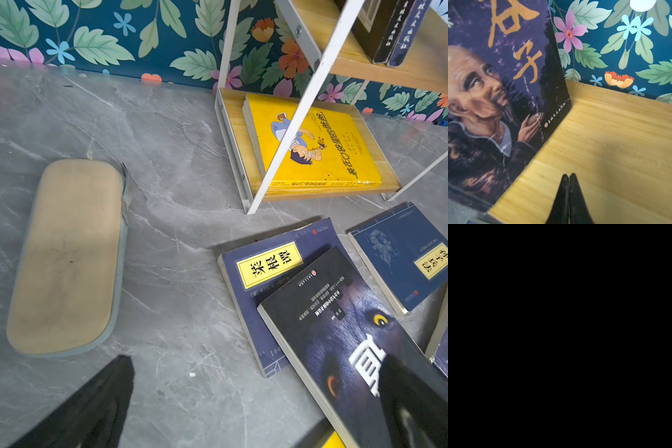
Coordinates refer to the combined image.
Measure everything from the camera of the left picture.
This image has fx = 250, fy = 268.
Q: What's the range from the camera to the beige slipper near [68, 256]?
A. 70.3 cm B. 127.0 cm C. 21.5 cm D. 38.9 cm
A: C
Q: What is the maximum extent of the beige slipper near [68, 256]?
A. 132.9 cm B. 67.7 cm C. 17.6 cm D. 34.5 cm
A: C
